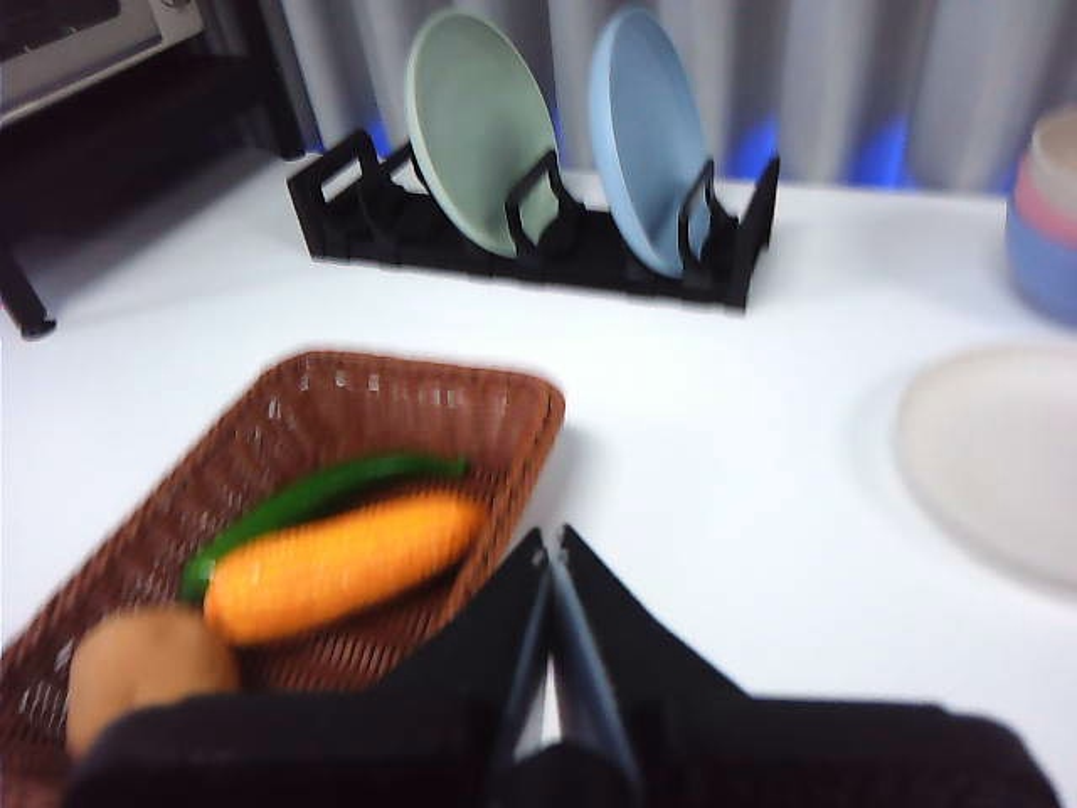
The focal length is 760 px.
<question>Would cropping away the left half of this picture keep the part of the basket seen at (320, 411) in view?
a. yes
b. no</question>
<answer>b</answer>
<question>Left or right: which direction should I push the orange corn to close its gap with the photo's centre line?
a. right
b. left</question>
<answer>a</answer>
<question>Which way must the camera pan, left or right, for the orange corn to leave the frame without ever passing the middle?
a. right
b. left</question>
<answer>a</answer>
